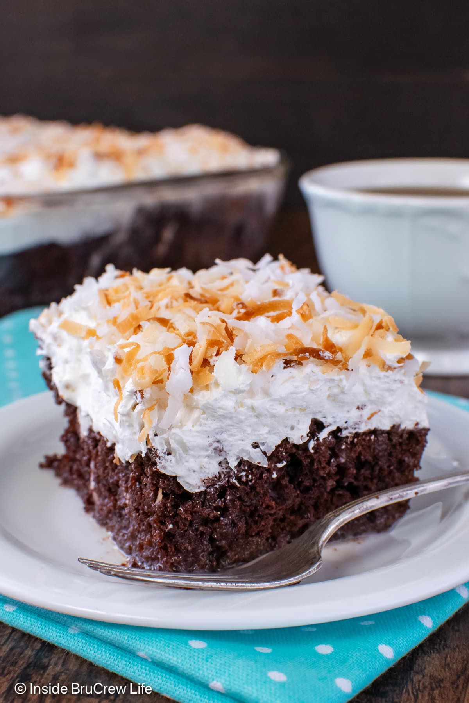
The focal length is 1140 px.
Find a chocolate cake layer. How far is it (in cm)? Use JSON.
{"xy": [233, 494], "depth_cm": 27.9}
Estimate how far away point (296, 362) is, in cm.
27.4
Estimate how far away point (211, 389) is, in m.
0.266
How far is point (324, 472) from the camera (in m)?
0.289
